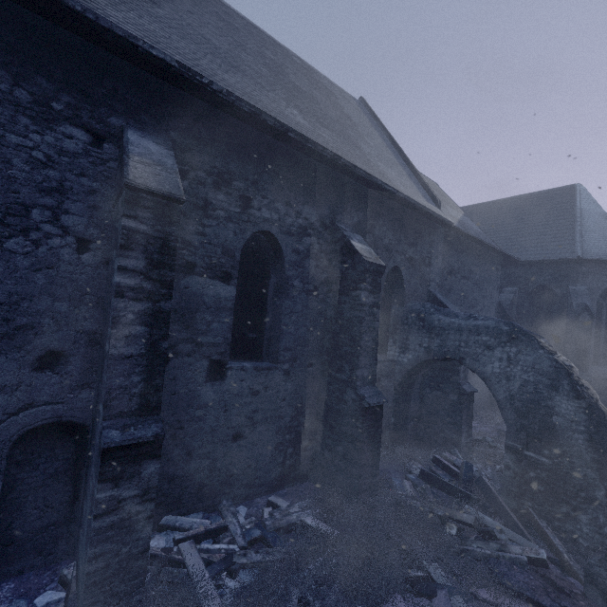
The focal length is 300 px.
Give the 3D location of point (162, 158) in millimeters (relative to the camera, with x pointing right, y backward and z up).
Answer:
(-2001, -4312, 2055)

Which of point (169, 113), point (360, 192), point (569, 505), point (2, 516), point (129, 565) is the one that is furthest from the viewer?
point (360, 192)

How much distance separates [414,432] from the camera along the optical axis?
9469 mm

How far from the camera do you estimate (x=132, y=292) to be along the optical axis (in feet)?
11.7

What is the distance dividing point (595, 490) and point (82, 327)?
8.45 m

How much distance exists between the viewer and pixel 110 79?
4.38 m

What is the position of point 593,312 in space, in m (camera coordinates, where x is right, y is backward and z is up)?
(11.94, -12.51, -0.37)

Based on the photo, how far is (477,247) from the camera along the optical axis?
41.1 feet

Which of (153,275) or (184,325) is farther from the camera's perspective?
(184,325)

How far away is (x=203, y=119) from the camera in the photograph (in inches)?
205

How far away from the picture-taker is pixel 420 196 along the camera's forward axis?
9.74m

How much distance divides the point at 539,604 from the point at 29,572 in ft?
21.6

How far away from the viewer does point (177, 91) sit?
494 centimetres

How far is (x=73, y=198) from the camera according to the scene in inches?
164

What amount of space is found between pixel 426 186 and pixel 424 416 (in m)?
7.75

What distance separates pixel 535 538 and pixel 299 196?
26.2 ft

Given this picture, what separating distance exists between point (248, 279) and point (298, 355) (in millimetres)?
1942

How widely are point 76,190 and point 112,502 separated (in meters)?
3.95

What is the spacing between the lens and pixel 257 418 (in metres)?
6.02

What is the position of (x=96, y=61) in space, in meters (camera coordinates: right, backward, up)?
(-2.92, -4.27, 3.41)

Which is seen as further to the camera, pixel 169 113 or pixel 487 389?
pixel 487 389

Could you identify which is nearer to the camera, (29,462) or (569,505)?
(29,462)

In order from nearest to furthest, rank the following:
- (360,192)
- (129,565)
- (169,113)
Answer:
(129,565)
(169,113)
(360,192)
